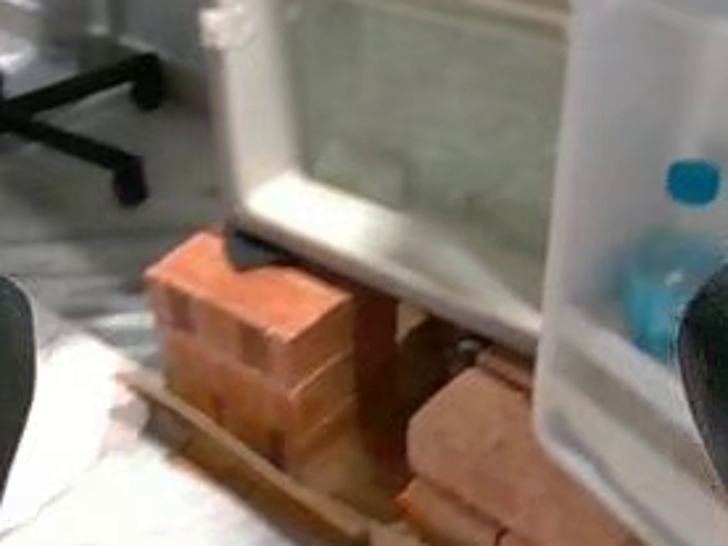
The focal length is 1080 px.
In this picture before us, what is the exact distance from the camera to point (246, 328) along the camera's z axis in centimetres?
100.4

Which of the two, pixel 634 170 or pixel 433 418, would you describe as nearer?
pixel 634 170

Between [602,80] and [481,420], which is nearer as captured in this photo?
[602,80]

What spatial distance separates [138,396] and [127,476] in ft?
0.295

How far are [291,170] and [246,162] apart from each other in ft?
0.195

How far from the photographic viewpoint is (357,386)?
1084 mm

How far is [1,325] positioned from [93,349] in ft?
3.946

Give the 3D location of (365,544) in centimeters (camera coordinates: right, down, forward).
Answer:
(0.0, 24.7, 97.8)

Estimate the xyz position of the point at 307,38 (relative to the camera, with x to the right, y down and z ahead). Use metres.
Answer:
(-0.054, -0.221, 1.008)

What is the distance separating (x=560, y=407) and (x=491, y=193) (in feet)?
0.993

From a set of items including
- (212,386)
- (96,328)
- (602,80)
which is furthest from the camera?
(96,328)

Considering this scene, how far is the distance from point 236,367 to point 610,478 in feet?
1.477

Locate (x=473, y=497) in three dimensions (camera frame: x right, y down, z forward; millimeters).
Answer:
(88, 183, 882)

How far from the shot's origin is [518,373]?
0.920 metres

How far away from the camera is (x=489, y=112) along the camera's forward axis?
0.924m

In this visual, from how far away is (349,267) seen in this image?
3.292 feet

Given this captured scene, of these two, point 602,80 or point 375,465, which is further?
point 375,465

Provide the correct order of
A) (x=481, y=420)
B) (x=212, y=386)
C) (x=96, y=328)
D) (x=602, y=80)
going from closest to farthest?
(x=602, y=80) → (x=481, y=420) → (x=212, y=386) → (x=96, y=328)

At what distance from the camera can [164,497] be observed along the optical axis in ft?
3.515

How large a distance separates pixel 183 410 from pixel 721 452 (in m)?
1.024

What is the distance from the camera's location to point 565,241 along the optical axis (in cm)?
65.0

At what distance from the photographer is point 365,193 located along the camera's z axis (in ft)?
3.472

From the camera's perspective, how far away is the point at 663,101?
60.6cm
